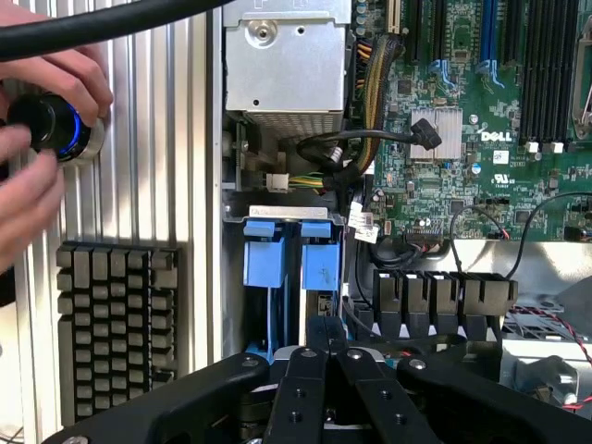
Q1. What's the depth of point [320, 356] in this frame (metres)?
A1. roughly 0.111 metres

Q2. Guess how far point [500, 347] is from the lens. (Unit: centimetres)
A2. roughly 25.9 centimetres

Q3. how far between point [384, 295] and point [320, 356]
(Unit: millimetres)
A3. roughly 171 millimetres

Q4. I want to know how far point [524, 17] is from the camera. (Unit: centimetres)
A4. roughly 31.1 centimetres

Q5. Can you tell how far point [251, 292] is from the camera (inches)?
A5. roughly 10.6 inches

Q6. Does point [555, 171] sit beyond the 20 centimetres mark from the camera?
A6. yes

